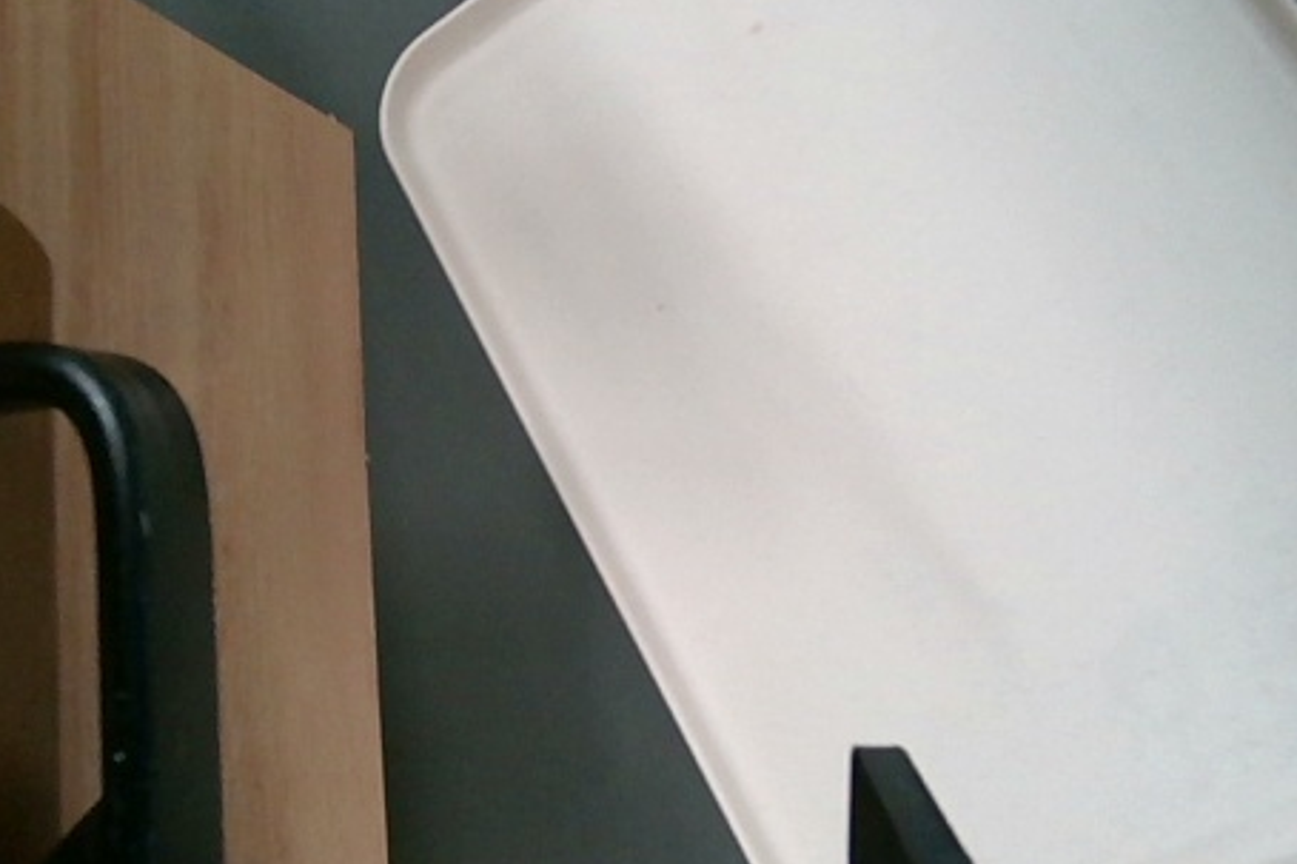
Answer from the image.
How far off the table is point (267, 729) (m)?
0.190 m
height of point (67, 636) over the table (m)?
0.244 m
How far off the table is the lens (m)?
0.370 m
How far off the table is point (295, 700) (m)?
0.178 m
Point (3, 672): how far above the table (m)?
0.255 m
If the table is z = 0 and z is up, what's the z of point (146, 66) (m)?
0.199 m
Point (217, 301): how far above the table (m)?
0.185 m
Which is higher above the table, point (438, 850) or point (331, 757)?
Point (331, 757)
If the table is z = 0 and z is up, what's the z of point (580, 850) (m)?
0.000 m
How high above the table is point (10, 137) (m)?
0.236 m
